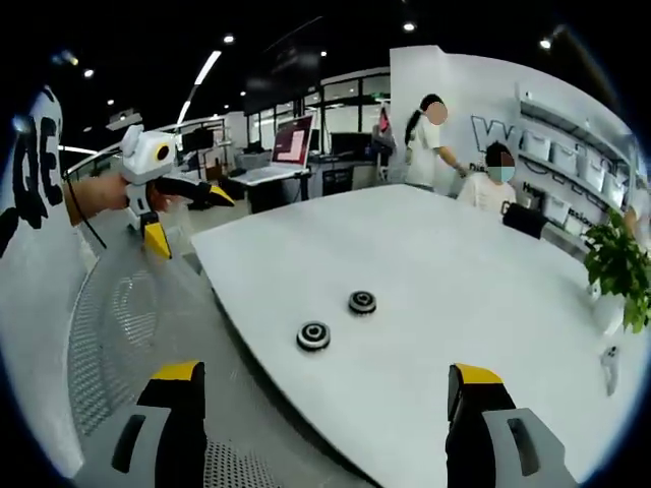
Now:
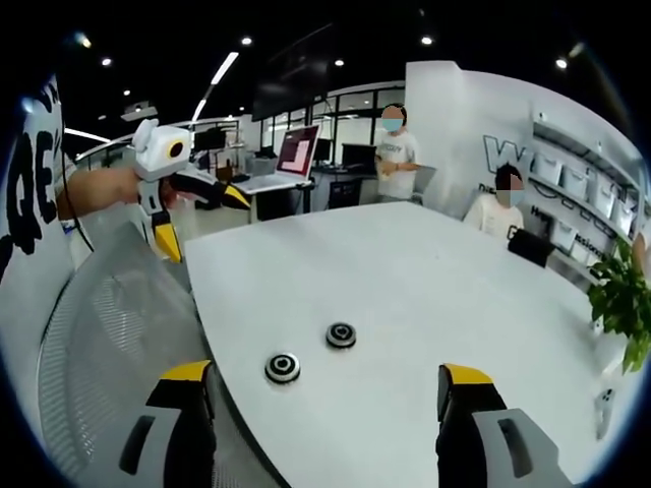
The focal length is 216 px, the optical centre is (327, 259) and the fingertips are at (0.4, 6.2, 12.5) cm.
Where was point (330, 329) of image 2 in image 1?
[352, 297]
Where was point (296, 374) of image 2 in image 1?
[327, 340]
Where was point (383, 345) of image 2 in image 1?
[401, 310]
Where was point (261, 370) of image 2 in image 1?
[293, 339]
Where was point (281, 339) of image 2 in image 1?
[305, 310]
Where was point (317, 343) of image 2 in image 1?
[340, 311]
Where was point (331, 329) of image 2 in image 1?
[353, 297]
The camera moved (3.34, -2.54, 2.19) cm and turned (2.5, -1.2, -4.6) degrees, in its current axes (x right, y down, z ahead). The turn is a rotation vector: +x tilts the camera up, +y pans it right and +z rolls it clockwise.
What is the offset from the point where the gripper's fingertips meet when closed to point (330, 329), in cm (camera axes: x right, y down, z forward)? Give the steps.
In image 1: (352, 297)
Lens distortion: small
Corrected for the turn = (352, 297) rotated by (-2.5, 1.2, 4.6) degrees = (353, 309)
Parallax in x = 353 − 330 = 23 px
Pixels from centre = 353 − 327 = 26 px
Depth = (focal length × move right − pixels from centre × move ahead) / parallax = (216 × 3.34 − 26 × 2.19) / 23 = (721.44 − 56.94) / 23 = 664.5 / 23 = 28.9 cm
Right of the camera ≈ 0.4 cm
Down from the camera ≈ 9.8 cm
From the fingertips = (right, down, depth) − fingertips = (0.4, 9.8, 28.9) − (0.4, 6.2, 12.5) = (0.0, 3.6, 16.4) cm
Between the fingers? no
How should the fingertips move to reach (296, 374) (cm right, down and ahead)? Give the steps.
In image 1: (327, 340)
Lens distortion: too large to triangulate
Depth ≈ 22.8 cm
Right of the camera ≈ -3.6 cm
Down from the camera ≈ 13.5 cm
From the fingertips = (right, down, depth) − fingertips = (-3.6, 13.5, 22.8) − (0.4, 6.2, 12.5) = (-4.0, 7.3, 10.3) cm
Between the fingers? no
